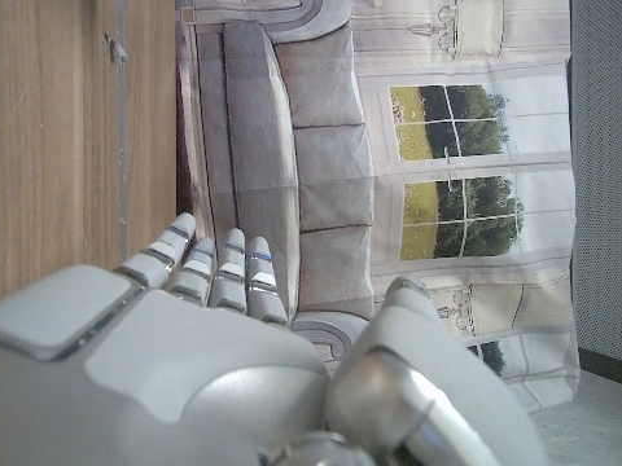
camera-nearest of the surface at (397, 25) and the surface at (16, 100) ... surface at (16, 100)
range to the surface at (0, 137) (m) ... 0.130
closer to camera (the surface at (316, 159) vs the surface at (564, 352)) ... surface at (316, 159)
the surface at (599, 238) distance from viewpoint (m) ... 1.284
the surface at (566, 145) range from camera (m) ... 0.691
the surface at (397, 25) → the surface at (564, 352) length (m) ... 0.792
